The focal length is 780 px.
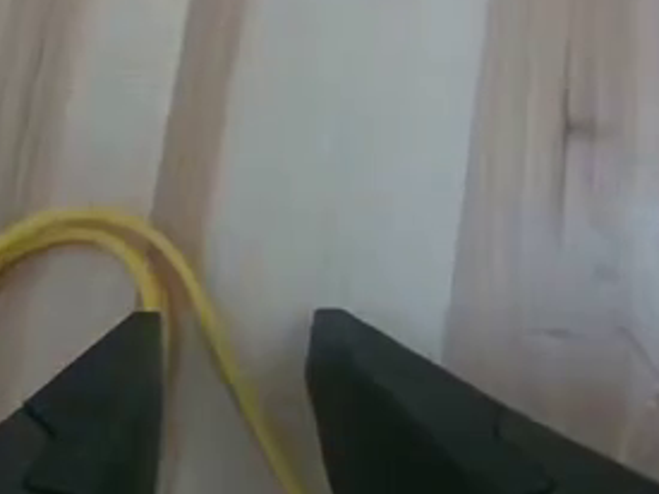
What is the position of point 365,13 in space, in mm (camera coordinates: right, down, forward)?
(4, -31, 104)

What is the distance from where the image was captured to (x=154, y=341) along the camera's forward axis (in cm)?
9.2

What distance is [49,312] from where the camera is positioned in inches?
3.89

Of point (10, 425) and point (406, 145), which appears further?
point (406, 145)

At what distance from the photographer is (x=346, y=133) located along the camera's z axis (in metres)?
0.10

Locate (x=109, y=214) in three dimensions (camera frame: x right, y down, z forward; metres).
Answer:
(-0.029, -0.004, 0.099)

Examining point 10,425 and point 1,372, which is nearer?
point 10,425

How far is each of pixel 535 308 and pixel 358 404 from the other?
0.093ft

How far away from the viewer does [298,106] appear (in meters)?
0.10

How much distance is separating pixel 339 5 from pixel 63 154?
0.137 ft

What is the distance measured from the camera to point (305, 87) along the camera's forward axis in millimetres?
103

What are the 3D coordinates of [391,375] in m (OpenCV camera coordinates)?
(0.006, 0.014, 0.087)

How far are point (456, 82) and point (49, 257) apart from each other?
0.190 feet

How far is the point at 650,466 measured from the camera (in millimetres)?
104

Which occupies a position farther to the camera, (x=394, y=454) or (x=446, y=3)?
(x=446, y=3)

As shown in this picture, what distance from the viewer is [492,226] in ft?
0.34

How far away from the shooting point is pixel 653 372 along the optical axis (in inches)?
4.12

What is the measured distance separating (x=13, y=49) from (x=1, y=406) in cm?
4.9

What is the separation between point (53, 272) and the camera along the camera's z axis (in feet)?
0.33

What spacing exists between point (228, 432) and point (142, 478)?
21 millimetres

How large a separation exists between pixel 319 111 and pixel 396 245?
20 millimetres
